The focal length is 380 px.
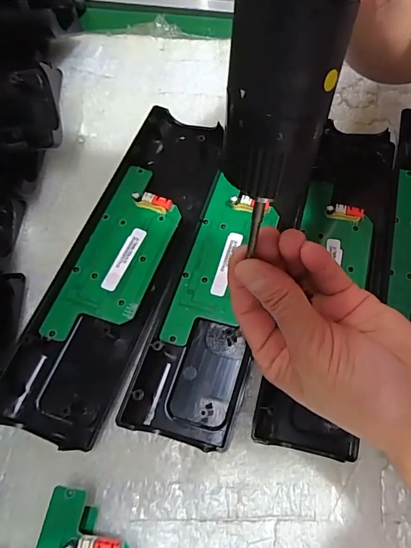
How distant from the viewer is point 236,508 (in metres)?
0.238

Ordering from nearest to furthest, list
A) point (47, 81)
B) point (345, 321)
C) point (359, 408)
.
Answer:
1. point (359, 408)
2. point (345, 321)
3. point (47, 81)

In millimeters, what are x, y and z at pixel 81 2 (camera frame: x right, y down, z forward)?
(-117, -274, 407)

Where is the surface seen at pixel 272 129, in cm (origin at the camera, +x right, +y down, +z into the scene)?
(2.2, -4.5, 11.4)

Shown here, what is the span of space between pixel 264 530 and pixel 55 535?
116mm

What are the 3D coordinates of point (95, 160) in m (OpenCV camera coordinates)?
(-0.083, -0.094, 0.335)

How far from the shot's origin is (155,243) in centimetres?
29.3

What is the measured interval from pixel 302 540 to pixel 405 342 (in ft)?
0.463

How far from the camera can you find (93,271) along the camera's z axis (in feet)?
0.956

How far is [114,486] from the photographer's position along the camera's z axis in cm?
25.6

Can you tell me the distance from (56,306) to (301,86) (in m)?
0.232

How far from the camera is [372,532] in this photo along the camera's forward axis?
0.220 metres

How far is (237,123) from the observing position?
0.119 meters

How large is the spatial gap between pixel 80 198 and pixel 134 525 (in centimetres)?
22.9

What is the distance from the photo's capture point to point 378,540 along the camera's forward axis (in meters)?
0.218

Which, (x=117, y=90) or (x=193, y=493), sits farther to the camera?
(x=117, y=90)

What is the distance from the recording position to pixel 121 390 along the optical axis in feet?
0.892

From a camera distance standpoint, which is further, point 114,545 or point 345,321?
point 114,545

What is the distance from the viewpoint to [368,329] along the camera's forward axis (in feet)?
0.601

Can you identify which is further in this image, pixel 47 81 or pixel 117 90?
pixel 117 90

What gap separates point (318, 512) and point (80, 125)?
34.3cm

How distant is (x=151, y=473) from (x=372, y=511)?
13.8 centimetres

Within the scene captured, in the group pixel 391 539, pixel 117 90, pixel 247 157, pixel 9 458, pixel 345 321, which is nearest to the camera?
pixel 247 157
